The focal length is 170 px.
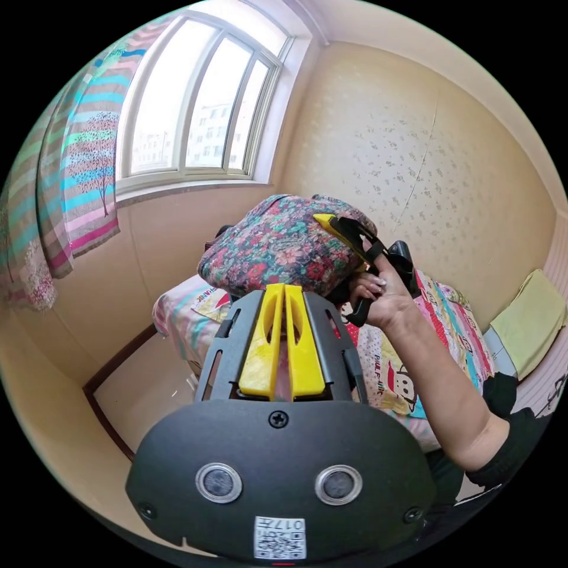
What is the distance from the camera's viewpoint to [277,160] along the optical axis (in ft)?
5.032

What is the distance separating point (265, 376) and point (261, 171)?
196.3 cm

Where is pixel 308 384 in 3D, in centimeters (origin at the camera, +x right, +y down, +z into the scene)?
(0.9, 4.0, 6.3)

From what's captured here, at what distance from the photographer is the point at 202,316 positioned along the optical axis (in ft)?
1.652

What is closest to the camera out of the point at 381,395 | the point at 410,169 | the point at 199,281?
the point at 381,395

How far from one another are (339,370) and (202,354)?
0.554 metres

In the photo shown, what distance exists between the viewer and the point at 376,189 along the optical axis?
1447 mm

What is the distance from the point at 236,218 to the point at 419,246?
78.43 inches

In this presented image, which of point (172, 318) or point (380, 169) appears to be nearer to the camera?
point (172, 318)

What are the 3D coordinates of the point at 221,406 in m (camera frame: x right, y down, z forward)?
(-0.023, 0.041, 0.048)

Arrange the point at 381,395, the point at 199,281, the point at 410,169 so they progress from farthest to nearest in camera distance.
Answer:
the point at 410,169
the point at 199,281
the point at 381,395

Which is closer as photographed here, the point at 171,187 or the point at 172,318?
the point at 172,318

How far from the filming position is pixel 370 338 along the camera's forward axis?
2.316 feet

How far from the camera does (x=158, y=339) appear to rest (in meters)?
1.016

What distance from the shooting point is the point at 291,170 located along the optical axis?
1.697m

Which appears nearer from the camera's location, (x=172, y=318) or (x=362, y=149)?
(x=172, y=318)

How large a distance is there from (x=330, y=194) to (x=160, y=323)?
1.903 meters

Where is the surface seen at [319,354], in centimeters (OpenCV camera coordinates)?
(1.5, 3.0, 7.4)

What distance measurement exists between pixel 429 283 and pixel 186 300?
213.4 centimetres

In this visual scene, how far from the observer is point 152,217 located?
27.02 inches

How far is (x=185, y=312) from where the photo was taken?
19.83 inches

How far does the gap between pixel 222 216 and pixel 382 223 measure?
164.3 cm

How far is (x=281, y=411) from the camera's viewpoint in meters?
0.048
